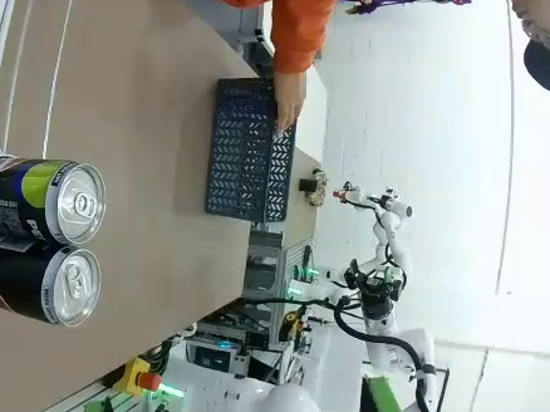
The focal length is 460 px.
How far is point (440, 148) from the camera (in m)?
4.005
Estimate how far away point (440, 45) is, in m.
3.860
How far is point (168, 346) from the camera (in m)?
1.109
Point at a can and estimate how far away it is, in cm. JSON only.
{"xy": [47, 200], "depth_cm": 27.1}
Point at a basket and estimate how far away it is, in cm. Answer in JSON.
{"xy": [250, 162], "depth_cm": 85.8}
